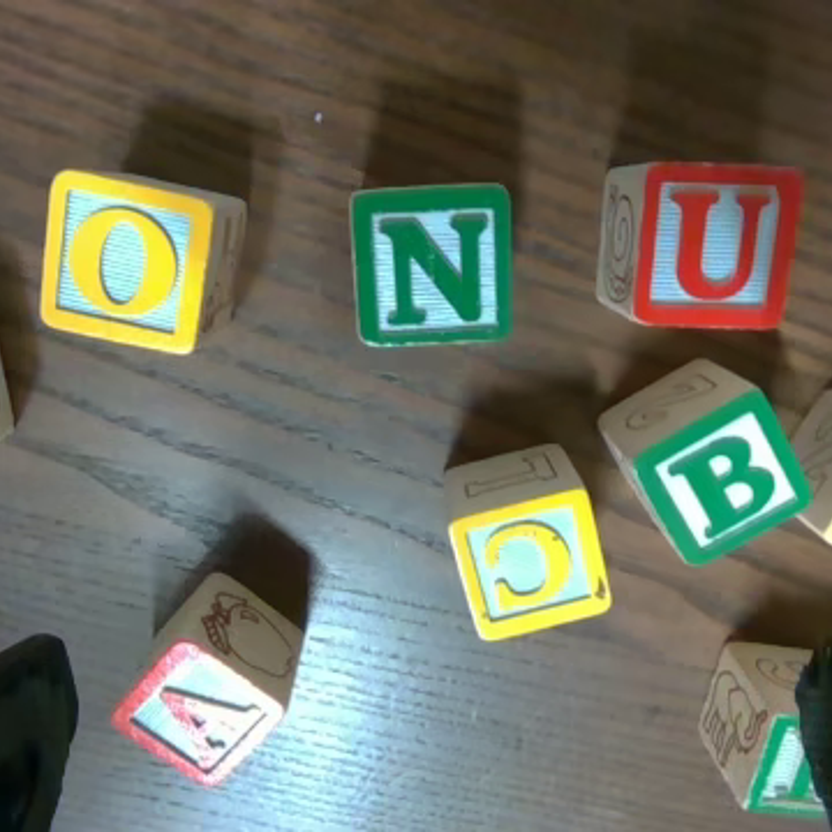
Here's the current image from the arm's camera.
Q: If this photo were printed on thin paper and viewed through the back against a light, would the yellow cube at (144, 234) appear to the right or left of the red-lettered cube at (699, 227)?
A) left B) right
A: B
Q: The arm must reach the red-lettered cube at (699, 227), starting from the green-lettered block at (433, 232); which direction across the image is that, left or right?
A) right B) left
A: A
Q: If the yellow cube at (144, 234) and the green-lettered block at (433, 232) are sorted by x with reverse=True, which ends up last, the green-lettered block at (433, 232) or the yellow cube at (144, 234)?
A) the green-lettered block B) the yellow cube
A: B
